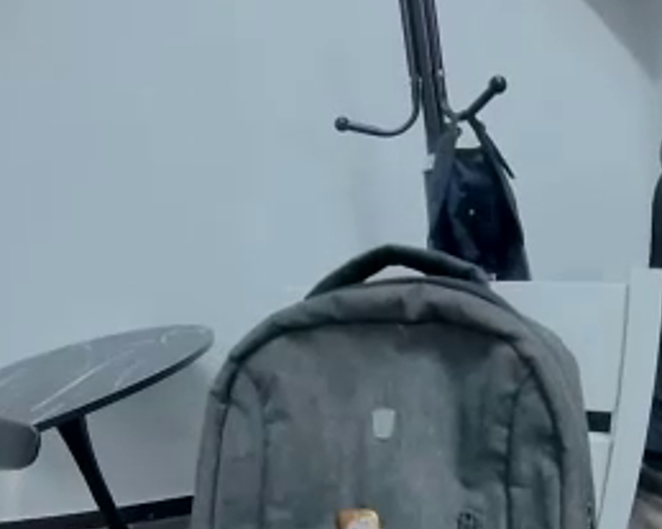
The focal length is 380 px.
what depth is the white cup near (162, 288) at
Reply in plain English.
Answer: This image doesn't seem to have a white cup in it.
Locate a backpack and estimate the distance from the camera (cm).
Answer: (394, 415), 26.7 cm
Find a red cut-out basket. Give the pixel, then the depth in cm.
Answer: I don't see any red cut-out basket in this image.
